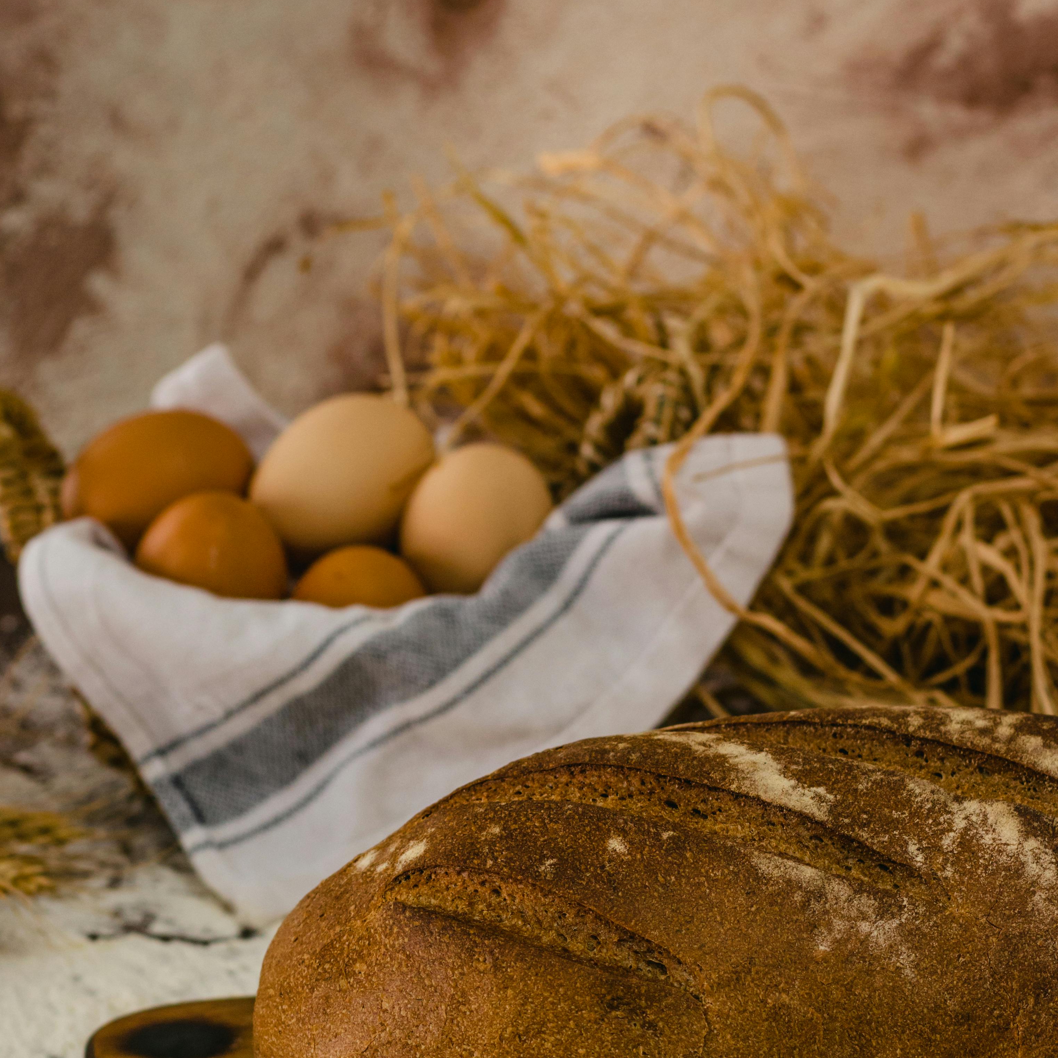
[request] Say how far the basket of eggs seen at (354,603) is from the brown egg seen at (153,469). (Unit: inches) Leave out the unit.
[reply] 3.1
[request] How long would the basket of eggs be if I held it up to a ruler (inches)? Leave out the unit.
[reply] 8.7
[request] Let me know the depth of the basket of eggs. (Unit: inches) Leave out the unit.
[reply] 30.9
